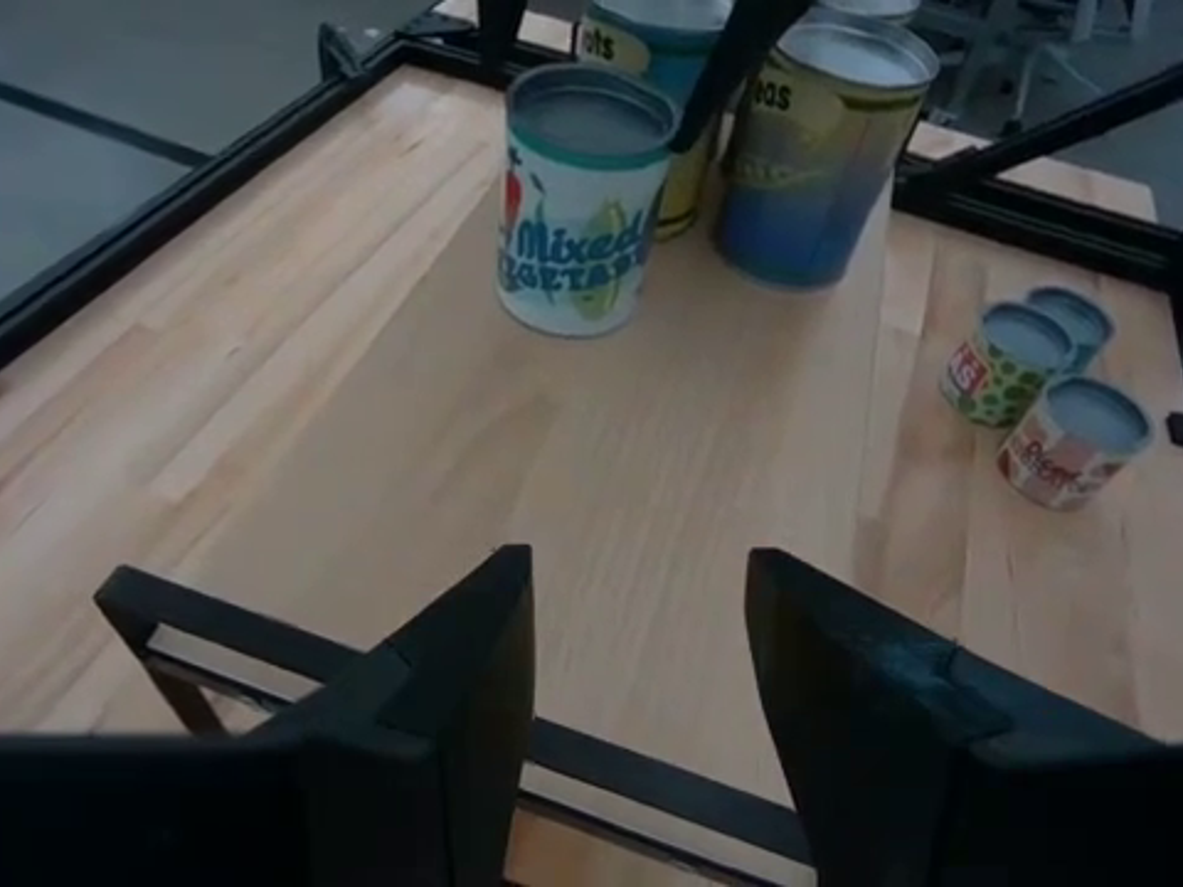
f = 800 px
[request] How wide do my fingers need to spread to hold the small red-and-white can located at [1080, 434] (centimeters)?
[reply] Roughly 5.9 cm
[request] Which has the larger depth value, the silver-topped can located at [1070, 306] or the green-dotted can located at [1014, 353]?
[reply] The silver-topped can
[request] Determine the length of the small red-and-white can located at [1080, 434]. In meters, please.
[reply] Roughly 0.083 m
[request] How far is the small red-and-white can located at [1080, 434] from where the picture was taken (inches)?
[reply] Roughly 18.3 in
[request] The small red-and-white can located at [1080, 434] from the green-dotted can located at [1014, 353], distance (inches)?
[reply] Roughly 2.7 in
